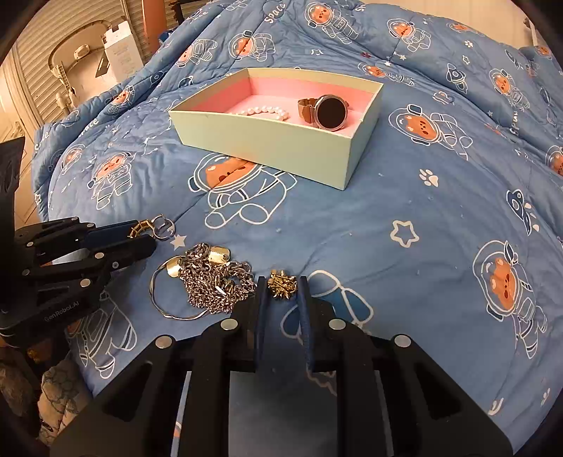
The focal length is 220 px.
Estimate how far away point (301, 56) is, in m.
0.36
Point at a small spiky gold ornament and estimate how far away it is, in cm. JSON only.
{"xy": [282, 283], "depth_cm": 11.8}
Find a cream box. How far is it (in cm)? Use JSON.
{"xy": [267, 141], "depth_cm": 16.0}
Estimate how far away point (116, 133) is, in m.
0.31
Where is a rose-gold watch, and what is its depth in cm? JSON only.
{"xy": [329, 113], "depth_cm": 19.6}
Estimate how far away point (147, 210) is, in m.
0.17
